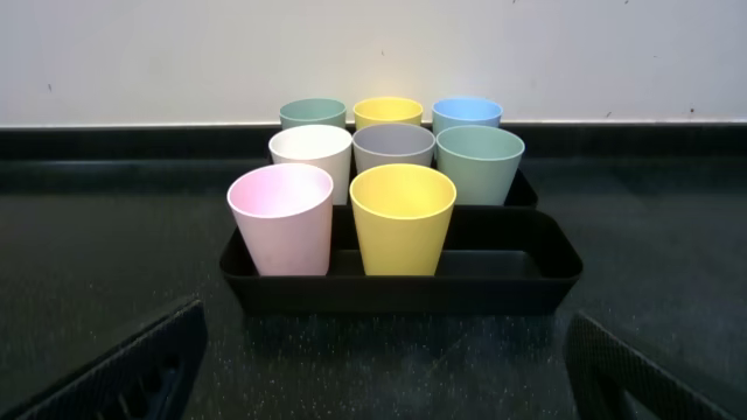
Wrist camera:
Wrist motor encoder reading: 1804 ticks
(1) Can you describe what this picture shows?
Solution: Eight cups in pink, yellow, white, grey, green and blue stand in rows in black trays on a dark speckled countertop against a white wall, with two dark gripper fingers at the bottom edges.
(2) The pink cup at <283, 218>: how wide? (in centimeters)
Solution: 6.6
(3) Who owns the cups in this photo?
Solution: I can't tell from the photo who owns them.
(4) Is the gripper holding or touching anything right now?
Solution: No, nothing.
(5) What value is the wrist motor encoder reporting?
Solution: 1804 ticks
